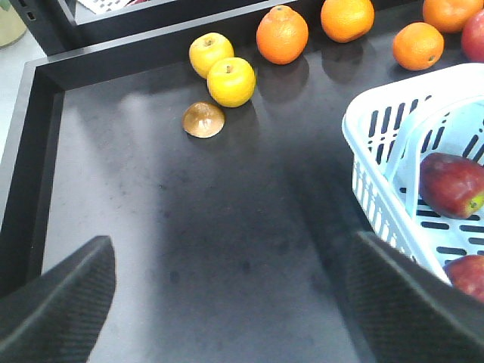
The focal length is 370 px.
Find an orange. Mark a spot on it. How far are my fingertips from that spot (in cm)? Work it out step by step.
Where the fingertips would meet: pixel (234, 259), depth ≈ 12.0 cm
Orange: pixel (283, 32), depth ≈ 63.9 cm
Ahead = object depth - fingertip depth = 63.9 - 12.0 = 51.9 cm
Right of the fingertips ≈ 8.4 cm
Down from the fingertips ≈ -25.7 cm
Total distance = √(ahead² + right² + down²) = √(51.9² + 8.4² + (-25.7)²) = 58.5 cm
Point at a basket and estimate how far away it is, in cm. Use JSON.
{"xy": [387, 136], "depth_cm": 47.2}
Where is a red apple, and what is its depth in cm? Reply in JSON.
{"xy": [464, 271], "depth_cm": 37.8}
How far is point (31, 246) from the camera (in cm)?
53.4
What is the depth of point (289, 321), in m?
0.432
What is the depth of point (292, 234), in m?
0.494
